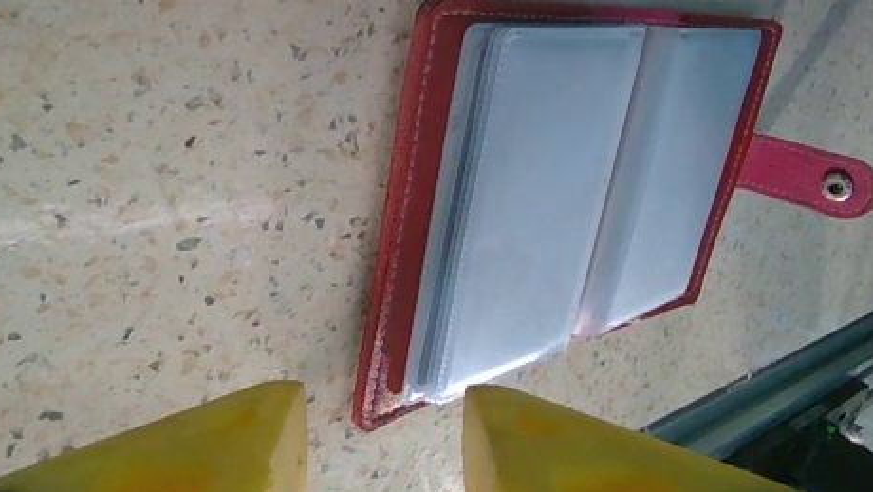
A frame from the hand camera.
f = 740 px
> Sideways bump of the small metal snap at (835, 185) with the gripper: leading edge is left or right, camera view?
Right.
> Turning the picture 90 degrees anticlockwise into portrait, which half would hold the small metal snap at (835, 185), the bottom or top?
Top.
